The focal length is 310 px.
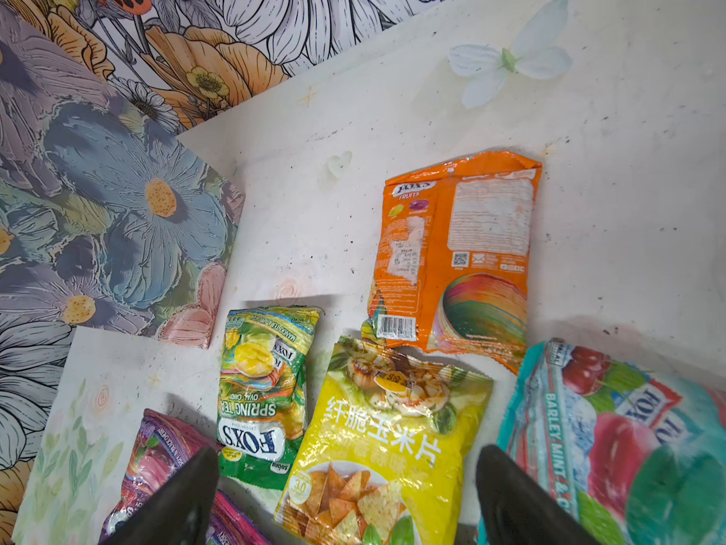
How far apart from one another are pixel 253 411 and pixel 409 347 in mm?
152

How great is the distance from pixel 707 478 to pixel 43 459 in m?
0.797

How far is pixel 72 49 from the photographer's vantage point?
45.4cm

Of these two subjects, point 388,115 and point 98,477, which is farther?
point 98,477

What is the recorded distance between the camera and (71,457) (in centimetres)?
44.1

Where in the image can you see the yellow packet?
[382, 448]

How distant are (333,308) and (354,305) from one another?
24mm

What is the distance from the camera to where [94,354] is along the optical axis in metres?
0.495

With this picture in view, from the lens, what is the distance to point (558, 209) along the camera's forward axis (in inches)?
9.50

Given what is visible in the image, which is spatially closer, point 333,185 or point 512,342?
point 512,342

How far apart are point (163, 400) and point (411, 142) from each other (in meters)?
0.424

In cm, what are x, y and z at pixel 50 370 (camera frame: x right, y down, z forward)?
(-59.3, 17.2, 54.0)

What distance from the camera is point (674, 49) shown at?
0.241 metres

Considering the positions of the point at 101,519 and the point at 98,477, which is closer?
the point at 101,519

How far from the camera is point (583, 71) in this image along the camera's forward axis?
0.265 m

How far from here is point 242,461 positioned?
0.929ft

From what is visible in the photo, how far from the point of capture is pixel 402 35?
377mm

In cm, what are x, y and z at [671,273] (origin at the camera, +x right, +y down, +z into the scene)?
(19.3, 0.1, 20.1)
